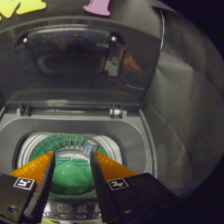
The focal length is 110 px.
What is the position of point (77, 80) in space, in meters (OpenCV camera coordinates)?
(-0.067, -0.075, 0.207)

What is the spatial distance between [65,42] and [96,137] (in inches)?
9.71

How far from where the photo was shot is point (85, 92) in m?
0.230

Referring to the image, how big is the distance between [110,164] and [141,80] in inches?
8.20

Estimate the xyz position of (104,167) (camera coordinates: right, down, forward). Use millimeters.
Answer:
(-3, 67, 102)

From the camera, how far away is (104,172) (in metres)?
0.090

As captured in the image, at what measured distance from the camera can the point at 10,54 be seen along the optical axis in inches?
4.28

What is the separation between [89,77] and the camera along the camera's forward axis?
0.209 metres

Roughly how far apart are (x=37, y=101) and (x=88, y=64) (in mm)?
149

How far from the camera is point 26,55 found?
0.128 m

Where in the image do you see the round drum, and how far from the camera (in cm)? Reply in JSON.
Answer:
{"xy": [58, 143], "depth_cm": 23.3}

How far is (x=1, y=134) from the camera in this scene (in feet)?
0.466

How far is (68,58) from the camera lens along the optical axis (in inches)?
6.50

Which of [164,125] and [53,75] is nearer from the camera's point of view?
[53,75]

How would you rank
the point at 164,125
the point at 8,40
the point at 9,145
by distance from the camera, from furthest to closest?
the point at 164,125 > the point at 9,145 > the point at 8,40

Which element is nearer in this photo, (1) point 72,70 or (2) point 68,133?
(1) point 72,70

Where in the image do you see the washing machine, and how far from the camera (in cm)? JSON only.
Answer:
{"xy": [68, 125], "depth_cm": 22.5}

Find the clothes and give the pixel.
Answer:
(71,178)

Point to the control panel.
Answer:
(72, 210)

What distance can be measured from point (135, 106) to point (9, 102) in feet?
1.050

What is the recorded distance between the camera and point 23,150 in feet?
0.620
